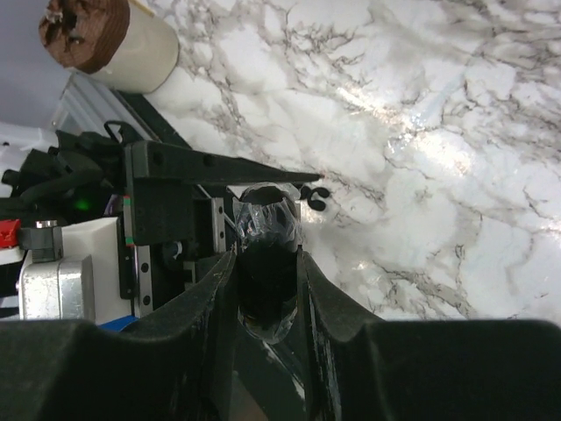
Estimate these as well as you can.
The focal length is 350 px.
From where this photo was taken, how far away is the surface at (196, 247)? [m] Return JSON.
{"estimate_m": 0.263}
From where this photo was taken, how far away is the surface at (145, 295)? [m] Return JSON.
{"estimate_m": 0.207}
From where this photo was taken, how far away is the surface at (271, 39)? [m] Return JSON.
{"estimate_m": 0.421}
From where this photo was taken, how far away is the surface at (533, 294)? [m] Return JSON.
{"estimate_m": 0.284}
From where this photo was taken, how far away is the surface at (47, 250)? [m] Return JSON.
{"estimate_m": 0.149}
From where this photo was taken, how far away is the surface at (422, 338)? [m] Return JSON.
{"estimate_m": 0.032}
